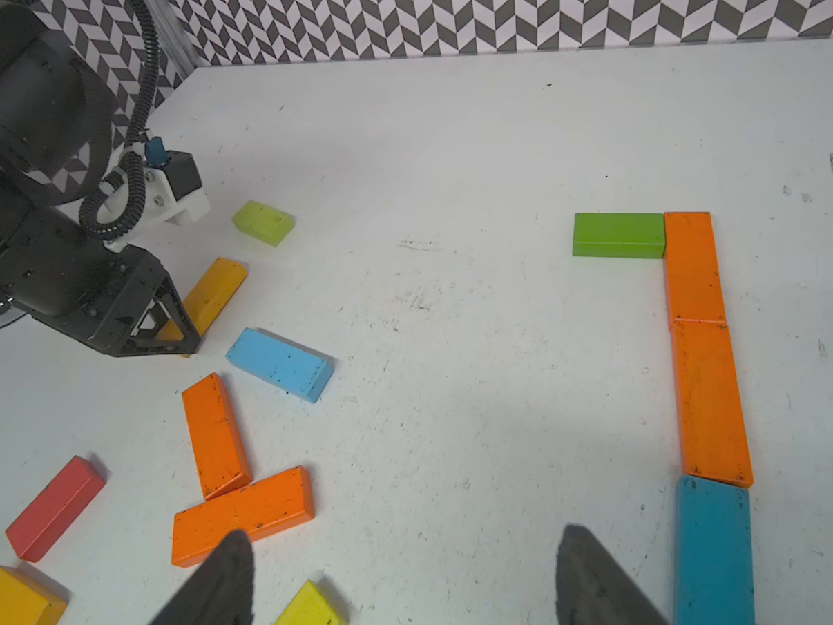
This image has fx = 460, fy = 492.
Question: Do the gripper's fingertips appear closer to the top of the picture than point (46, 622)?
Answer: Yes.

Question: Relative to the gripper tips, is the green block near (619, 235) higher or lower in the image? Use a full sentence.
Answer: In the image, the green block near (619, 235) appears higher than the gripper tips.

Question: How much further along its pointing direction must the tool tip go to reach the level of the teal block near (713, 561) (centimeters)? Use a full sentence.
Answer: The forward offset of the teal block near (713, 561) from the gripper's fingertips along the gripper's axis is 7.6 centimeters.

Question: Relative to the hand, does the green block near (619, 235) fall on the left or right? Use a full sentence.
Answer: For alignment with the green block near (619, 235), the direction of travel is right.

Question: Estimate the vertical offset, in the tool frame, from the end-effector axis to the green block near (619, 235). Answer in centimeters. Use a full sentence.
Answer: The TCP, moving up or down in the gripper's own frame to center on the green block near (619, 235), needs to go 2.7 centimeters down.

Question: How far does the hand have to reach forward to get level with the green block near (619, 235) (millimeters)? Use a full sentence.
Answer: Only counting the approach direction, the green block near (619, 235) is forward of the fingertip plane by 248 millimeters.

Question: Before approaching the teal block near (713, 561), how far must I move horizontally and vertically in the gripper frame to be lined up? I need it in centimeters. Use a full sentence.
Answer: Aligning the claw with the teal block near (713, 561) in the end effector's frame takes 14.8 centimeters right and 11.0 centimeters down.

